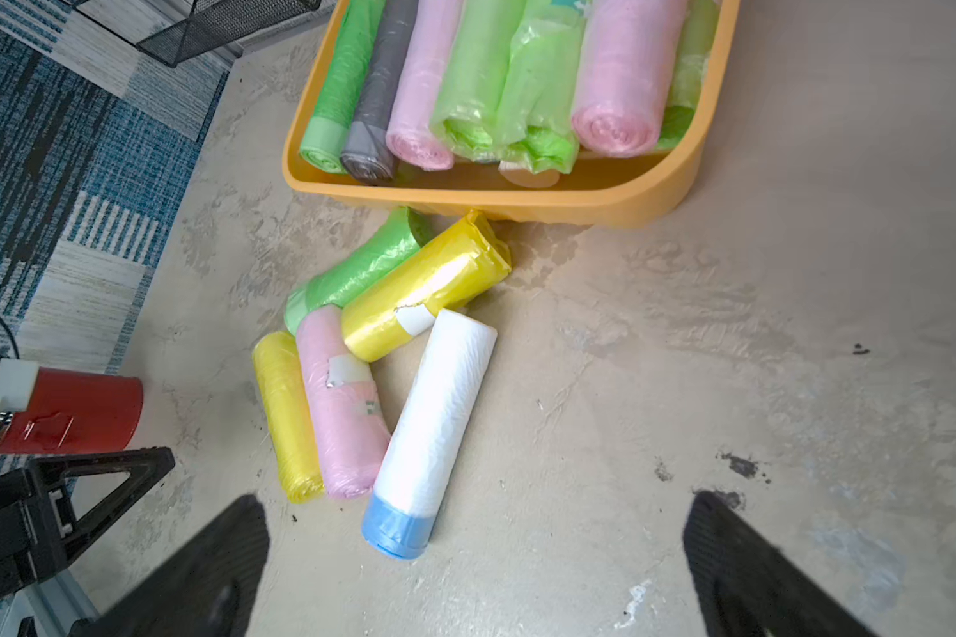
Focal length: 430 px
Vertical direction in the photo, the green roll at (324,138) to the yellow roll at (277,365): down.
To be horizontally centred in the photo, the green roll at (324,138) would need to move right.
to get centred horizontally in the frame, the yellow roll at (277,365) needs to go right.
